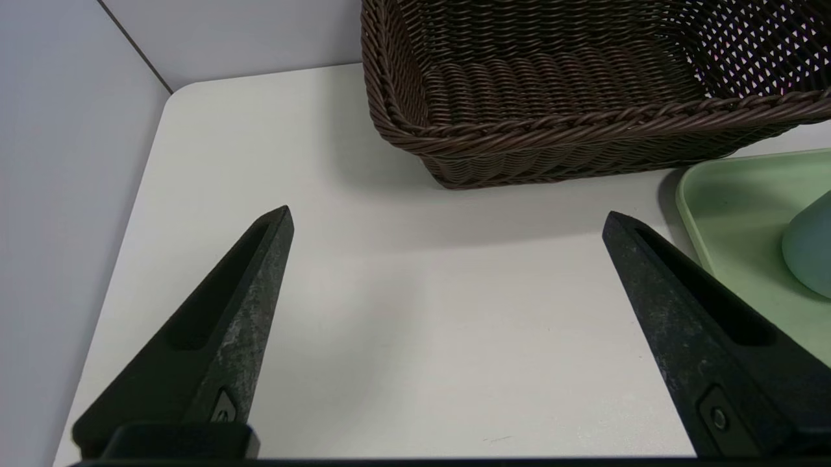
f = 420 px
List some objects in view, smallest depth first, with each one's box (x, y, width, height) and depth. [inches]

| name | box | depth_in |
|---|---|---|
| green plastic tray | [676, 149, 155, 217] | 11.6 |
| brown wicker basket | [362, 0, 469, 188] | 14.1 |

